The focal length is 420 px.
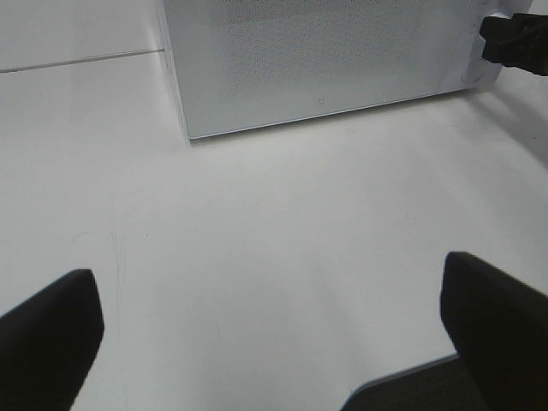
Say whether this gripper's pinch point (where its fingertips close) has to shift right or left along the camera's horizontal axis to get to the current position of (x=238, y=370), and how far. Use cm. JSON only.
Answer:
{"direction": "left", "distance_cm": 2.7}

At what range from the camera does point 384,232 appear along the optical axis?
1.443ft

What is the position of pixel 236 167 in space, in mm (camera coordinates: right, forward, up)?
(-42, 500, 23)

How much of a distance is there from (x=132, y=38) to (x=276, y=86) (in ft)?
1.099

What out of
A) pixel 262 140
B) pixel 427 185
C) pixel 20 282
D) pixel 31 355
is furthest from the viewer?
pixel 262 140

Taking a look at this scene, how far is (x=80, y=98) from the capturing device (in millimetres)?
583

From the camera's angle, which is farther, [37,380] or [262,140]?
[262,140]

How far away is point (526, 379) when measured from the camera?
8.7 centimetres

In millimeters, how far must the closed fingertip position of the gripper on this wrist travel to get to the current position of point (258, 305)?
274

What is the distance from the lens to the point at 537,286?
403 mm

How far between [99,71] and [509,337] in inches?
25.60

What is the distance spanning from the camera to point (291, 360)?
1.153 feet

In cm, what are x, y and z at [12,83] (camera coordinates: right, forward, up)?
(-36.9, 60.6, 14.7)

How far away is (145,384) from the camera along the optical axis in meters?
0.336

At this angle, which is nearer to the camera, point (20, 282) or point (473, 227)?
point (20, 282)

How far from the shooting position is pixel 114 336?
0.362 m

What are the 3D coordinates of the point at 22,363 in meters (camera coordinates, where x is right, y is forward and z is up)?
(-0.050, 0.086, -0.036)

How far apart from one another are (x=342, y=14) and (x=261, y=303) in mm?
305

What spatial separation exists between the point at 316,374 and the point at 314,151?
0.264 metres

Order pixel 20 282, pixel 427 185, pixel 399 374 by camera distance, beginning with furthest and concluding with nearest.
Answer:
1. pixel 427 185
2. pixel 20 282
3. pixel 399 374

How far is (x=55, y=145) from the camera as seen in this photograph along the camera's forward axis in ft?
1.709

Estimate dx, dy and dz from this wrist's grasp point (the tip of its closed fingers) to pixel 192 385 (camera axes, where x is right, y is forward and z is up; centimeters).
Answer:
(-6.3, 21.6, -12.5)

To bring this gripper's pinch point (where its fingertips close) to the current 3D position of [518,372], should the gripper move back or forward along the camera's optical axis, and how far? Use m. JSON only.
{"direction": "back", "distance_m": 0.031}

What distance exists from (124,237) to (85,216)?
0.054m

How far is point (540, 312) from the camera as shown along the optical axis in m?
0.085

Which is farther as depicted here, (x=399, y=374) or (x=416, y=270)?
(x=416, y=270)

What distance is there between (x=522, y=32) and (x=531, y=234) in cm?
21.7
